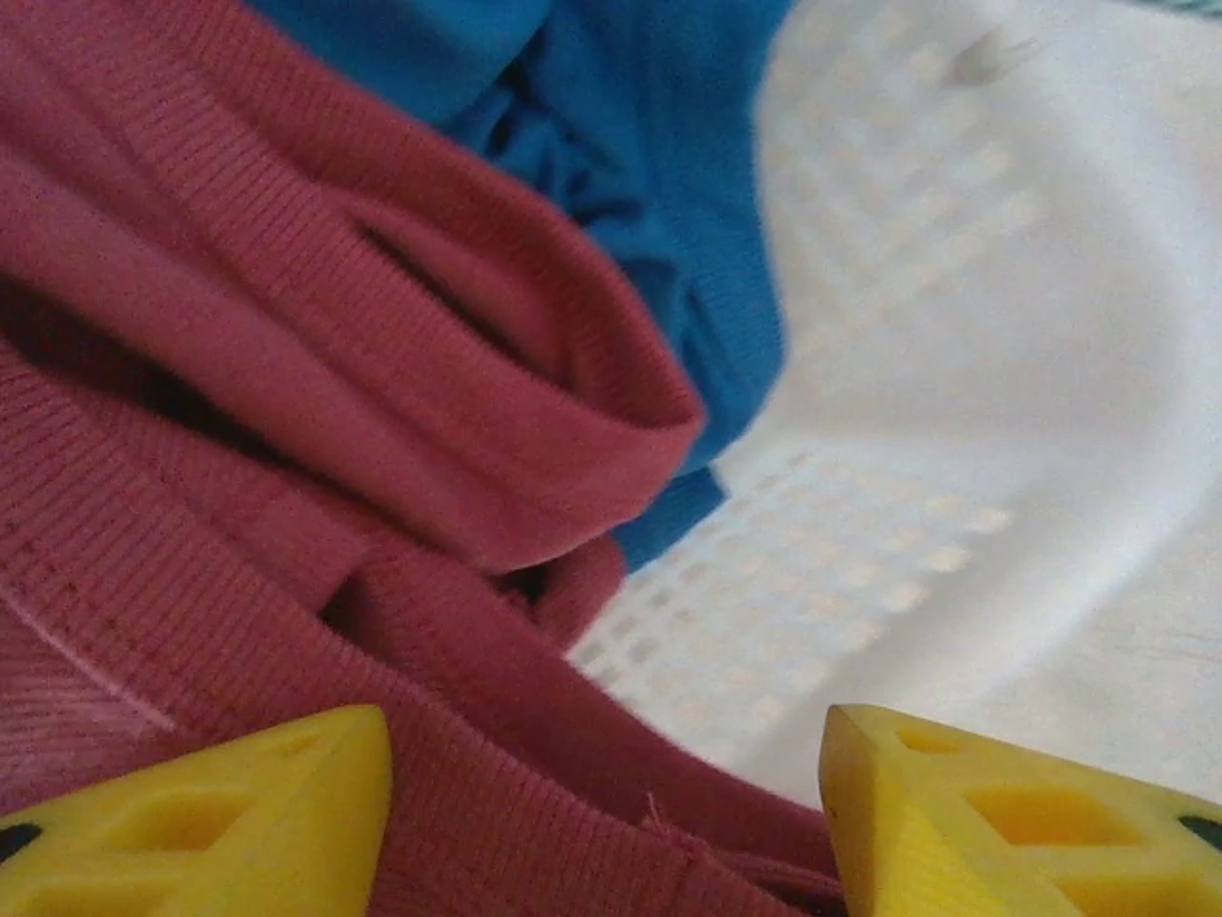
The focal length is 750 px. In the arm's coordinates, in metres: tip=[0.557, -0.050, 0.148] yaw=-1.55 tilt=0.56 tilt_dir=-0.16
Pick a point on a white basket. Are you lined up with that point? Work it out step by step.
White basket: pixel (986, 440)
Spot straight below the gripper: (588, 703)
Error right in the picture ≈ 0.079 m
Error up in the picture ≈ 0.043 m
Picture right, in the arm's axes = (cos(yaw), sin(yaw)) = (cos(-1.55), sin(-1.55)) = (0.021, -1.000)
Picture up, in the arm's axes = (-sin(yaw), cos(yaw)) = (1.000, 0.021)
Move = error right * picture right + error up * picture up = 0.079 * (0.021, -1.000) + 0.043 * (1.000, 0.021) = (0.045, -0.078) m
Goal = tip + move = (0.557, -0.050) + (0.045, -0.078) = (0.602, -0.128) m
Distance to move = sqrt(0.045^2 + (-0.078)^2) = 0.090 m
Lined up (within 0.02 m)? 0.090 >= 0.02, so no
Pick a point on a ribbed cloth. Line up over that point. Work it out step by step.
Ribbed cloth: pixel (613, 106)
Spot straight below the gripper: (588, 703)
Error right in the picture ≈ 0.008 m
Error up in the picture ≈ 0.112 m
Picture right, in the arm's axes = (cos(yaw), sin(yaw)) = (cos(-1.55), sin(-1.55)) = (0.021, -1.000)
Picture up, in the arm's axes = (-sin(yaw), cos(yaw)) = (1.000, 0.021)
Move = error right * picture right + error up * picture up = 0.008 * (0.021, -1.000) + 0.112 * (1.000, 0.021) = (0.112, -0.006) m
Goal = tip + move = (0.557, -0.050) + (0.112, -0.006) = (0.669, -0.056) m
Distance to move = sqrt(0.112^2 + (-0.006)^2) = 0.112 m
Lined up before moving (within 0.02 m)? 0.112 >= 0.02, so no
